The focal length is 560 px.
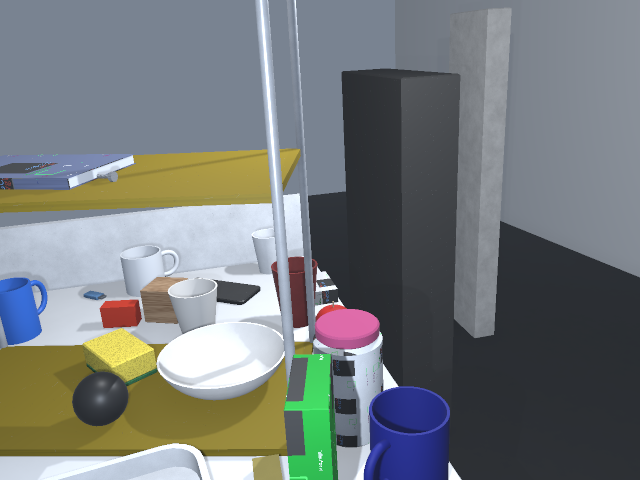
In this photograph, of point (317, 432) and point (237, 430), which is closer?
point (317, 432)

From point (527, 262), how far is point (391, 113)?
2.255 m

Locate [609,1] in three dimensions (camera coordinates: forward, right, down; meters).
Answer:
(3.217, 1.650, -1.359)

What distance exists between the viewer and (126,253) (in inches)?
45.10

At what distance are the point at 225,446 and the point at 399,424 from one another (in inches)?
8.15

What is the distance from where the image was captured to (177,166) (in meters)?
0.714

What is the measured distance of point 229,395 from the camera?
71.9cm

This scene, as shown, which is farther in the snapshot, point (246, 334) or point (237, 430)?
point (246, 334)

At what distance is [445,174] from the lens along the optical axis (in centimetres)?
177.2

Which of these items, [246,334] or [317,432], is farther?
[246,334]

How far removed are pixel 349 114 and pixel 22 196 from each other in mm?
1703

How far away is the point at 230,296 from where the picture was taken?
1.078m

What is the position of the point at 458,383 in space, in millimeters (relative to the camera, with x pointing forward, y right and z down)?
(2410, 591, 613)

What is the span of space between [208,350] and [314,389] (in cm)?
40.5

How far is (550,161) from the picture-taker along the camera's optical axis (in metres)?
3.857

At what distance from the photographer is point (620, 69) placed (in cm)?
322.2

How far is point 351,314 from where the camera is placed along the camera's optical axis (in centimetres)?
67.3

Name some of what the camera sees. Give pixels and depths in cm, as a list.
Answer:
- jar [352, 369]: 62.8 cm
